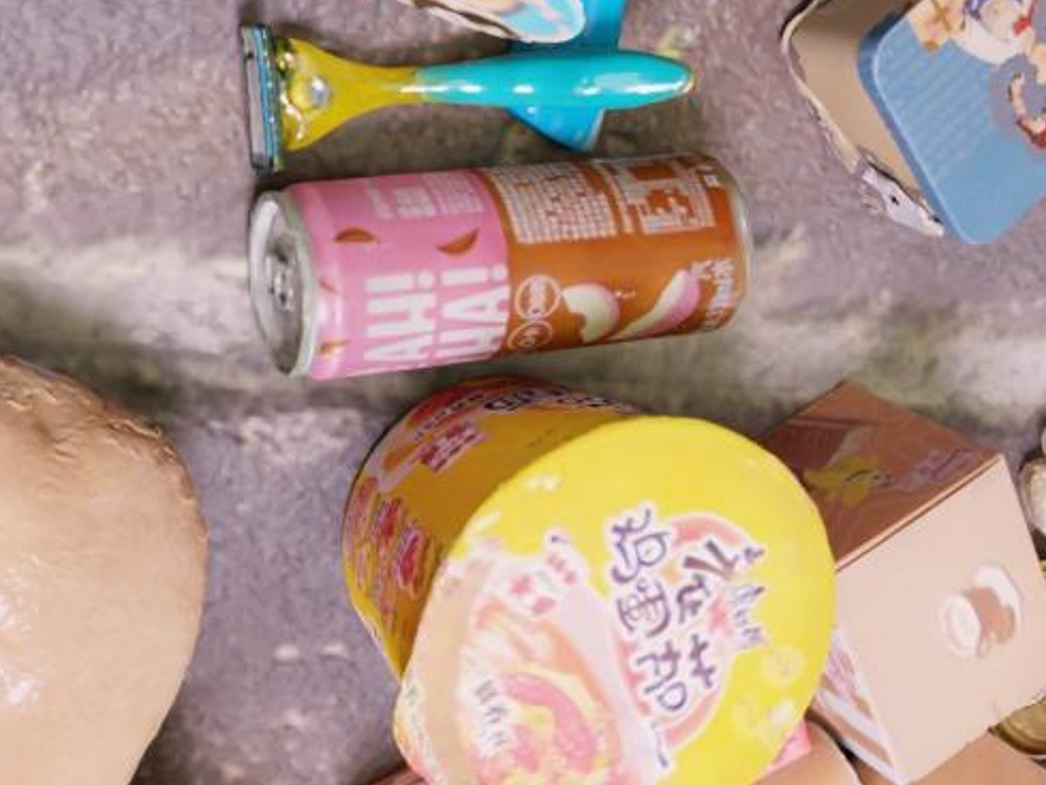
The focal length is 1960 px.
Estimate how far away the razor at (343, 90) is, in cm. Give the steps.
Edges: (245, 90), (689, 90)
Real size across the view ≈ 13.1 cm
Size in pixels = 689 - 245 = 444 px
Distance from the camera = focal length * real size / size in pixels = 1960 * 13.1 / 444 = 57.8 cm
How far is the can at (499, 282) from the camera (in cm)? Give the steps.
Edges: (251, 288), (746, 228)
Real size across the view ≈ 15.2 cm
Size in pixels = sqrt((746 - 251)^2 + (288 - 228)^2) = 499 px
Distance from the camera = focal length * real size / size in pixels = 1960 * 15.2 / 499 = 59.7 cm
